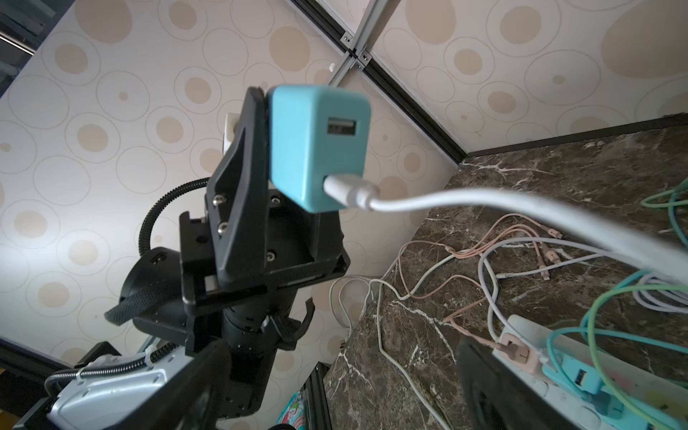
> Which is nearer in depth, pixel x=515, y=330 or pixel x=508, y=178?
Pixel x=515, y=330
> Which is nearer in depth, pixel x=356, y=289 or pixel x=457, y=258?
Pixel x=457, y=258
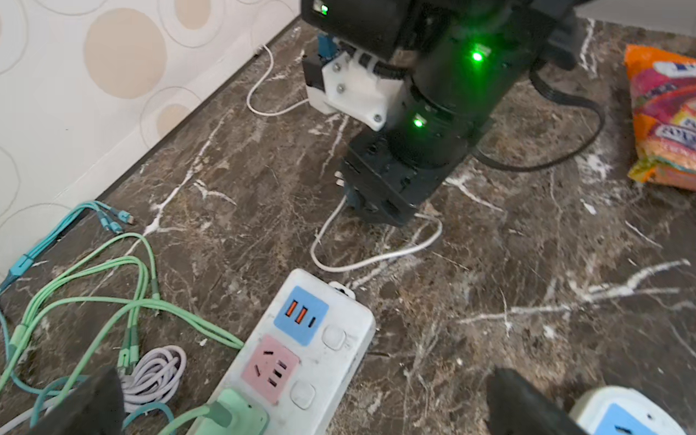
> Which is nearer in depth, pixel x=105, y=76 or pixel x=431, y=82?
Pixel x=431, y=82
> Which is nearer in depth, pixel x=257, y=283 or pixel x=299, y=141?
Pixel x=257, y=283
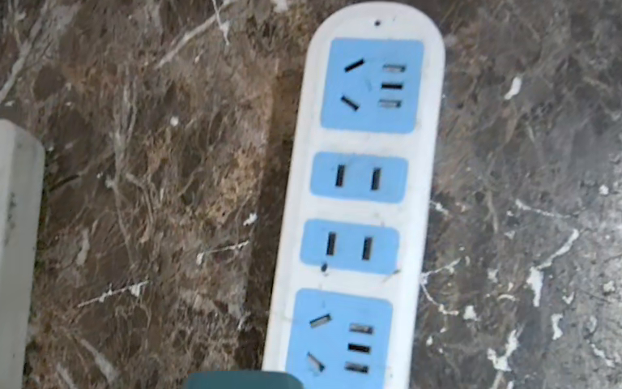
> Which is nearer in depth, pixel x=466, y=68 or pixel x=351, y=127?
Pixel x=351, y=127
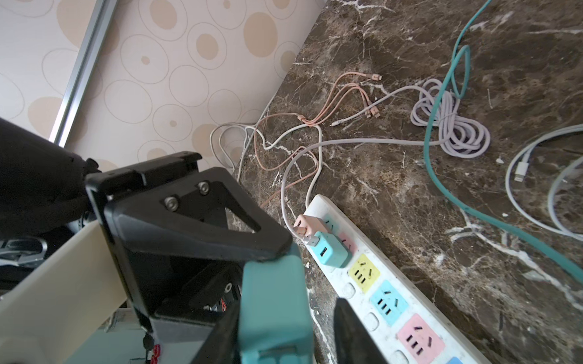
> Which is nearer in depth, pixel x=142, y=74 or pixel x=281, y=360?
Pixel x=281, y=360
